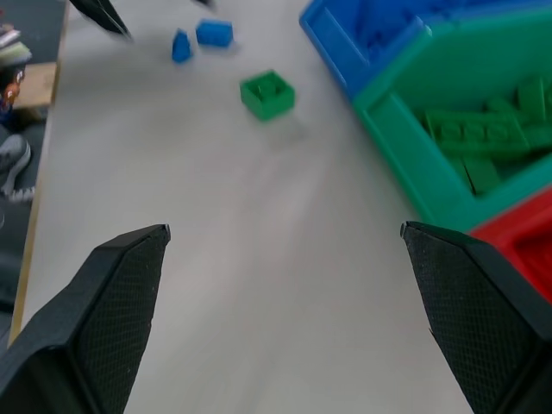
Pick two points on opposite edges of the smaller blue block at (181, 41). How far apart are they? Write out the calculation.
Real size ~ 3.0 cm
Opposite edges: (181, 30), (181, 62)
Size in the image = 62 - 30 = 32 px
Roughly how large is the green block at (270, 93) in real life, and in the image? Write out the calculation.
Real size ~ 3.8 cm
Opposite edges: (245, 105), (289, 85)
Size in the image = sqrt((289 - 245)**2 + (105 - 85)**2) = 48 px
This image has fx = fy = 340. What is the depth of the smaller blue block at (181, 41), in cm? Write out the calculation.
Distance from the camera = focal length * real size / size in the image = 340 * 3.0 / 32 = 31.9 cm
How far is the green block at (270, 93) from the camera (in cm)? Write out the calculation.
Distance from the camera = focal length * real size / size in the image = 340 * 3.8 / 48 = 26.9 cm
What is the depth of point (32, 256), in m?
0.201
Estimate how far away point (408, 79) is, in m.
0.216
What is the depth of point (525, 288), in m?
0.063
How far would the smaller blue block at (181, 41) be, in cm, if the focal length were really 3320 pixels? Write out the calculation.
Distance from the camera = focal length * real size / size in the image = 3320 * 3.0 / 32 = 311.2 cm
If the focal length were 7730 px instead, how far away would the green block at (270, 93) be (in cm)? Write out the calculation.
Distance from the camera = focal length * real size / size in the image = 7730 * 3.8 / 48 = 612.0 cm
